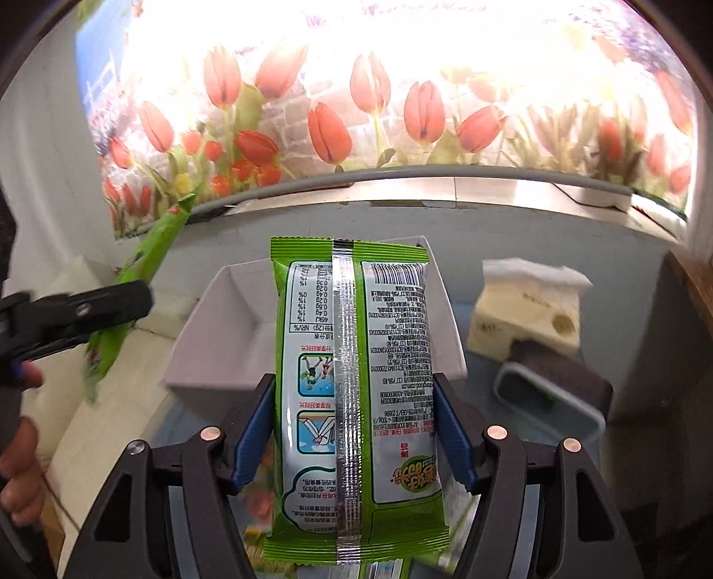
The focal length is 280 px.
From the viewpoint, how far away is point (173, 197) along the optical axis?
0.48 metres

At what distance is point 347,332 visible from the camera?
4.27 inches

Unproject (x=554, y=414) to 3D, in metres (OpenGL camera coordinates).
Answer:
(0.227, -0.120, -0.228)

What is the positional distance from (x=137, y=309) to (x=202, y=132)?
45.1 centimetres

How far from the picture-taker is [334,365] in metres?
0.10

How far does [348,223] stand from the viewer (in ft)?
1.54

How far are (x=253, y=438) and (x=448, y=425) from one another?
6.7cm

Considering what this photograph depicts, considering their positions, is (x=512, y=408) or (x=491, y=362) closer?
(x=512, y=408)

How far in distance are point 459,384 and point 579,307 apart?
206mm

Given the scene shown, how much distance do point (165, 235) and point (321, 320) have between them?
0.10 m

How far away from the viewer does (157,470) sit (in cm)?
5.6

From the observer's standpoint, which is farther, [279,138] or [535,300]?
[279,138]

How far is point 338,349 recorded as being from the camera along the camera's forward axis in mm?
105

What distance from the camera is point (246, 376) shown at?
372 mm

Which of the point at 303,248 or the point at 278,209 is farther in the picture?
the point at 278,209

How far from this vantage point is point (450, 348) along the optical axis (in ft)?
0.71

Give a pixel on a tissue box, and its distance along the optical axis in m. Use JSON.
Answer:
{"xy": [526, 312], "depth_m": 0.259}

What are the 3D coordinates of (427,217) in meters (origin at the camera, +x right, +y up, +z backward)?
(0.123, 0.147, -0.418)

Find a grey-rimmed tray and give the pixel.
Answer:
(548,401)
